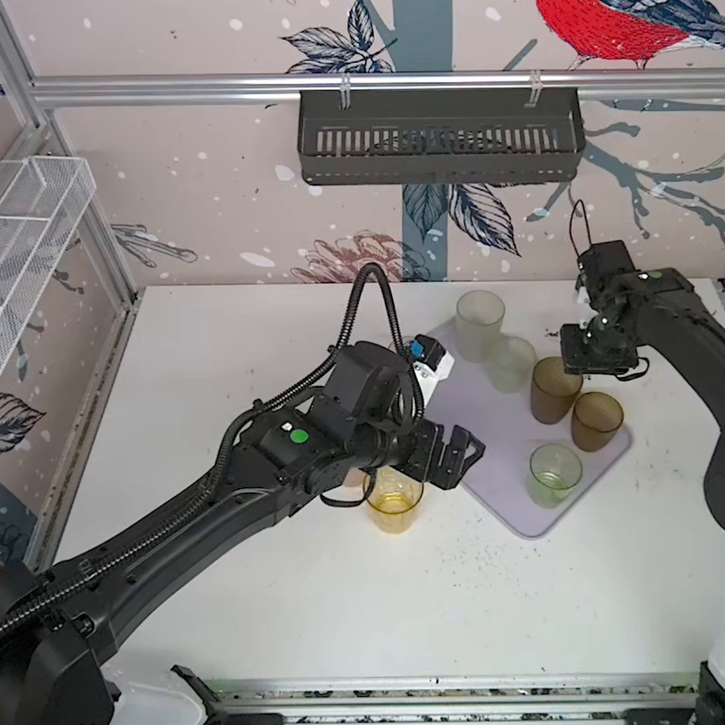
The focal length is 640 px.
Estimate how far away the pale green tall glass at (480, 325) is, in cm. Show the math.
Edges: (480, 288), (480, 362)
Physical size ≈ 12.8 cm
Size in the image = 362 − 288 = 74 px
Distance = focal length × physical size / size in the image = 640 × 12.8 / 74 = 110.7 cm
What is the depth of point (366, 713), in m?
0.78
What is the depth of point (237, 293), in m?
1.23
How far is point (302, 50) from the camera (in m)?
0.94
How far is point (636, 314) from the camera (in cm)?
70.3
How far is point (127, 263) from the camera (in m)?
1.23
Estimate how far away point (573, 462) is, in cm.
90.9
